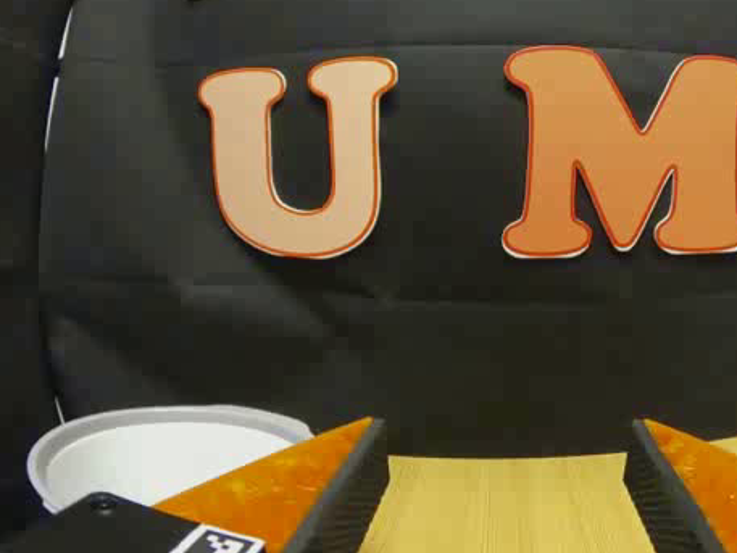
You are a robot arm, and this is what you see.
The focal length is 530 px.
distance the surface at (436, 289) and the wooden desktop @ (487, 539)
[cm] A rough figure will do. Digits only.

40

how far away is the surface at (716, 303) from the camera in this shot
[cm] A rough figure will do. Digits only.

65

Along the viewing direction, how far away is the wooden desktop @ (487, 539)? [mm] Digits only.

580

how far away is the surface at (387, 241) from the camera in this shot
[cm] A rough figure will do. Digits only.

74

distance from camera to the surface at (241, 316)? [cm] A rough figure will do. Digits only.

82

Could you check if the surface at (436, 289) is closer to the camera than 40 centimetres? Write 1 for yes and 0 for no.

0

